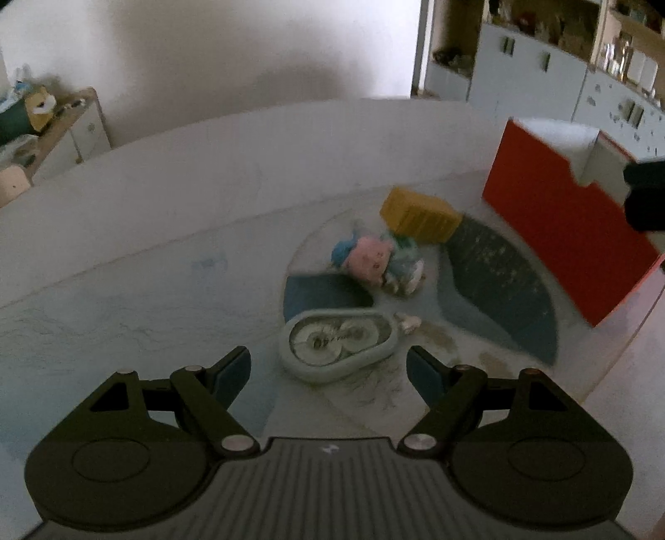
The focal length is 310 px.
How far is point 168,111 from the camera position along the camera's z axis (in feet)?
2.838

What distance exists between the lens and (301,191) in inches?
12.37

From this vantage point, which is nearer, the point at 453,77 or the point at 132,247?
the point at 132,247

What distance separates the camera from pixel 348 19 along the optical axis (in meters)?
0.832

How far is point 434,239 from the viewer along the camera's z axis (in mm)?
260

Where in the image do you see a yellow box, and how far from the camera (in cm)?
(420, 216), 23.2 cm

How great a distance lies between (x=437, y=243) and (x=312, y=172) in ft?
0.531

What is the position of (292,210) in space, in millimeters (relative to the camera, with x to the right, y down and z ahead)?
(-36, -65, 293)

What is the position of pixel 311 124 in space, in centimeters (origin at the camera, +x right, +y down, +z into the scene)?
(-2.7, -22.7, 42.2)

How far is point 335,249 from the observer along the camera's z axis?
0.770 ft

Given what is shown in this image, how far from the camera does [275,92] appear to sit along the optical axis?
980 mm

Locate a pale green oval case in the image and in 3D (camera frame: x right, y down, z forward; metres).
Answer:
[339,346], at (0.006, 0.043, 0.191)

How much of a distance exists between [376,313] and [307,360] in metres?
0.056

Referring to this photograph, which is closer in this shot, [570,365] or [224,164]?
[570,365]

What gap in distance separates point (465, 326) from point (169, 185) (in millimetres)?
344

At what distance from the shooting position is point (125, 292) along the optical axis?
227 mm

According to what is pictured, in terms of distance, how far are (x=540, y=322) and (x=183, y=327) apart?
287 millimetres

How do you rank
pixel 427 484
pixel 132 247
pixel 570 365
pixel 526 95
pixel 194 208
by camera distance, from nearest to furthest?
1. pixel 427 484
2. pixel 570 365
3. pixel 132 247
4. pixel 194 208
5. pixel 526 95

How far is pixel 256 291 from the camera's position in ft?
0.764
